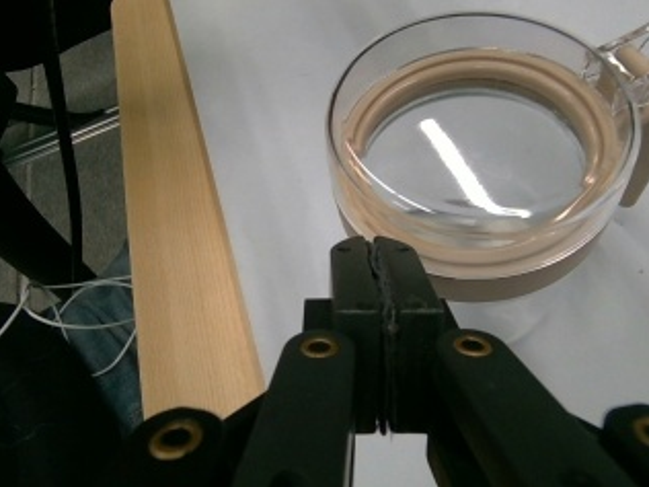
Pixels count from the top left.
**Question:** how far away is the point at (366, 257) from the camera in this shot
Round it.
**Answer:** approximately 10cm

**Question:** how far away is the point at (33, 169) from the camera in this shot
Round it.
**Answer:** approximately 126cm

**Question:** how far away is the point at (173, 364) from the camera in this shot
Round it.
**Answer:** approximately 22cm

